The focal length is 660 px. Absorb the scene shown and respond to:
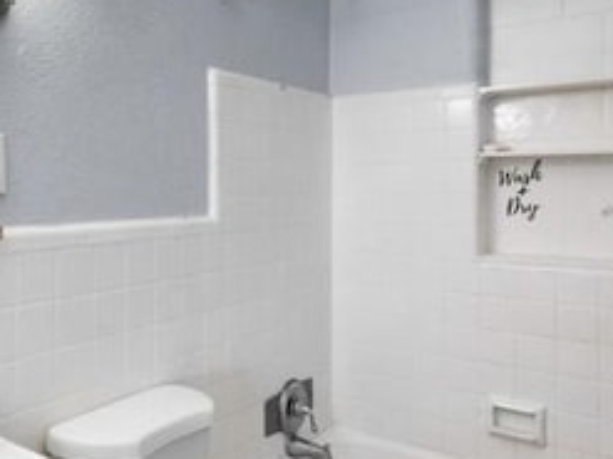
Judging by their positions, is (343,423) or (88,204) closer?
(88,204)

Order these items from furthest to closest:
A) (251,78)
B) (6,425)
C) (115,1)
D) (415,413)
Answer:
(415,413), (251,78), (115,1), (6,425)

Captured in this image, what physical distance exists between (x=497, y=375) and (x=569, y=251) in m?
0.43

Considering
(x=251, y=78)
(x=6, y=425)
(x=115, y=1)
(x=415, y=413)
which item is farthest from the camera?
(x=415, y=413)

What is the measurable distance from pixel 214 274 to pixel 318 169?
686mm

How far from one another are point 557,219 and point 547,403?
21.1 inches

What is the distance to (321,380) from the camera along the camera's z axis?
2.38 meters

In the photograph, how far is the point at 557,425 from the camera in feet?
7.06

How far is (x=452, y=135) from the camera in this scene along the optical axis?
225cm

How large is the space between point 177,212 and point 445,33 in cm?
111

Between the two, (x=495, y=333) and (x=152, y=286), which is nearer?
(x=152, y=286)

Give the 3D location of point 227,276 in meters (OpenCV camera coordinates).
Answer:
(-0.24, 0.13, 1.86)

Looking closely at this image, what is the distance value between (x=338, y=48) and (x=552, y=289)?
102 cm

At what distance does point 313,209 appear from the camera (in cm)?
231

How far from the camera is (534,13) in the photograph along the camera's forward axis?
220 cm

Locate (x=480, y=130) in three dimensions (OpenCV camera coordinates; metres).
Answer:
(0.50, -0.32, 2.22)

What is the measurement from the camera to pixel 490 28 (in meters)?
2.25

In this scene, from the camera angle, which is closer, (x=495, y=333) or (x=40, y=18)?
(x=40, y=18)

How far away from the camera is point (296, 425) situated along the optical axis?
7.11ft

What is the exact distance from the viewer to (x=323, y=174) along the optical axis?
2369mm

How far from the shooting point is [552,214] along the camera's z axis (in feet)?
7.28

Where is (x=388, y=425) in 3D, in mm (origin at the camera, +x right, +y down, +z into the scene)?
(237, 647, 2382)

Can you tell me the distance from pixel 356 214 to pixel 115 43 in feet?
3.88
